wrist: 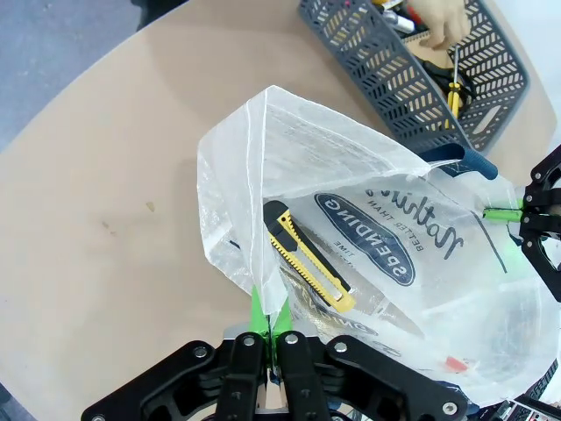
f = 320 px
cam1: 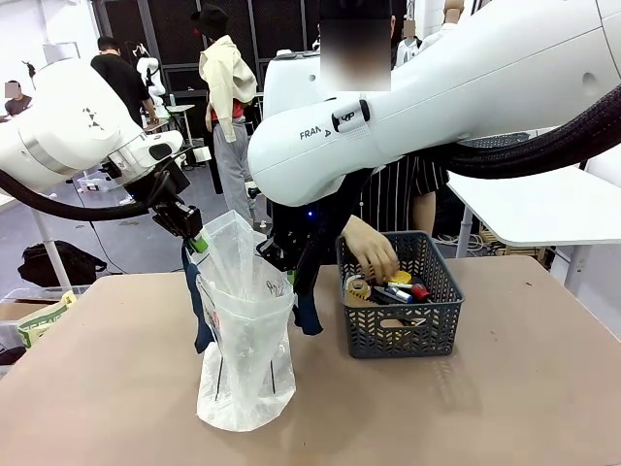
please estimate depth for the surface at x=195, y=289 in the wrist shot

35.9 cm.

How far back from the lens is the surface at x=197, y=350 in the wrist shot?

9.7 cm.

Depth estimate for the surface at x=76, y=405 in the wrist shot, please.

31.9 cm.

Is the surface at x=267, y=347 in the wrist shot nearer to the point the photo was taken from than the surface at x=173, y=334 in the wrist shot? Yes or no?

Yes.

